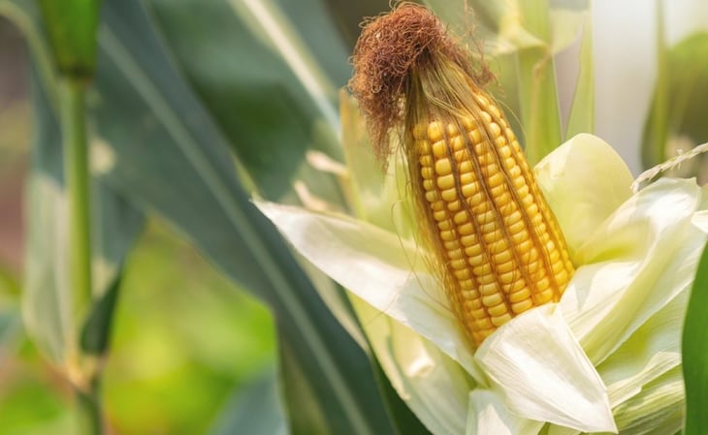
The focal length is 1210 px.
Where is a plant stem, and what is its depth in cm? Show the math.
Position in the image: (78, 192)
Opposite edges: (72, 79), (81, 322)
Apparent size = sqrt((81 - 72)^2 + (322 - 79)^2) = 243 px
True size ≈ 13.1 cm
Depth = focal length * true size / apparent size = 1210 * 13.1 / 243 = 65.2 cm
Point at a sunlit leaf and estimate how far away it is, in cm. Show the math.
Position in the image: (53, 241)
Opposite edges: (44, 92), (63, 361)
Apparent size = sqrt((63 - 44)^2 + (361 - 92)^2) = 270 px
True size ≈ 17.1 cm
Depth = focal length * true size / apparent size = 1210 * 17.1 / 270 = 76.6 cm
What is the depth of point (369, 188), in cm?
49.3
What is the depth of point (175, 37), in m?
0.621
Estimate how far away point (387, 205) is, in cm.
48.2
